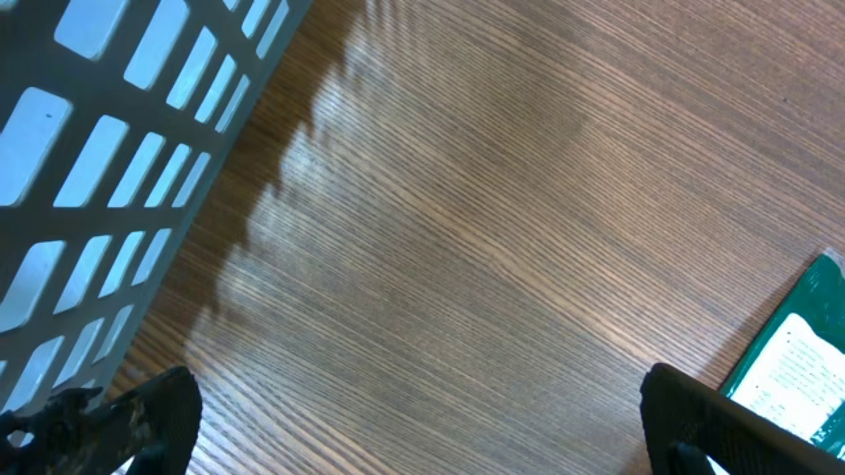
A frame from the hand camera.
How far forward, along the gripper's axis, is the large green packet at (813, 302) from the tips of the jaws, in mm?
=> 130 mm
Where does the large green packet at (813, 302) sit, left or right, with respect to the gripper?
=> right
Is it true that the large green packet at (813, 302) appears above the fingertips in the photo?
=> yes
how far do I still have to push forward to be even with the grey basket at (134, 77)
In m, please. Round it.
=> 0.07 m
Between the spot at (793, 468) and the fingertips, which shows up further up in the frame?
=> the fingertips
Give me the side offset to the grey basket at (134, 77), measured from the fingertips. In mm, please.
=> left: 88 mm
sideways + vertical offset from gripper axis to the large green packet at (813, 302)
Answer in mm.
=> right: 223 mm, down: 67 mm
